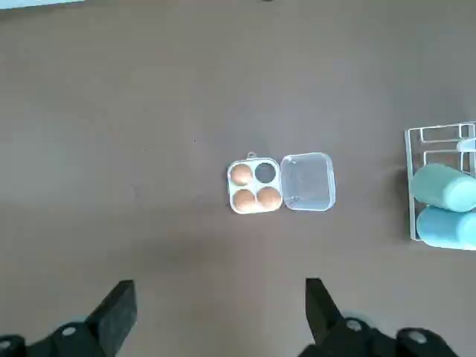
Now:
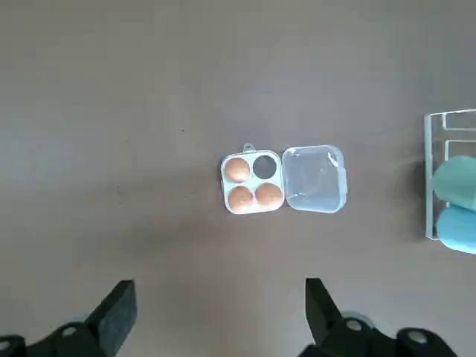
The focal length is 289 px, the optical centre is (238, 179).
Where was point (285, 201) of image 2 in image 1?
[283, 202]
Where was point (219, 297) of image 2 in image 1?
[223, 291]
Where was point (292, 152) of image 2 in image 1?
[289, 160]
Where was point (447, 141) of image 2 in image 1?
[425, 152]
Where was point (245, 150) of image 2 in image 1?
[248, 158]
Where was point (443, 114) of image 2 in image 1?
[420, 129]
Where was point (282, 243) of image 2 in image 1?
[280, 242]
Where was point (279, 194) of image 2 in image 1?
[278, 196]
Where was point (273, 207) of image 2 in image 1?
[272, 208]
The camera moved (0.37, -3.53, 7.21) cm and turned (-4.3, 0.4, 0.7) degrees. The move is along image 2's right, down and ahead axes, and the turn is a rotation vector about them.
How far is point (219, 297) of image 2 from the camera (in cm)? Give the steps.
In image 1: (223, 291)
Lens distortion: small
With the camera's turn undone = (223, 291) rotated by (4.3, -0.4, -0.7) degrees = (223, 267)
Parallax in y = 267 - 297 = -30 px
Pixels from centre = 267 - 179 = 88 px
Depth = (focal length * move down - pixels from centre * move ahead) / parallax = (289 * (-3.53) - 88 * 7.21) / (-30) = (-1020.17 - 634.48) / (-30) = -1654.65 / (-30) = 55.2 cm
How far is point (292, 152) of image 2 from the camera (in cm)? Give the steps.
In image 1: (289, 160)
Lens distortion: small
With the camera's turn undone = (289, 160) rotated by (4.3, -0.4, -0.7) degrees = (287, 137)
Parallax in y = 137 - 152 = -15 px
Pixels from centre = 137 - 179 = -42 px
Depth = (focal length * move down - pixels from centre * move ahead) / parallax = (289 * (-3.53) - (-42) * 7.21) / (-15) = (-1020.17 - (-302.82)) / (-15) = -717.35 / (-15) = 47.8 cm
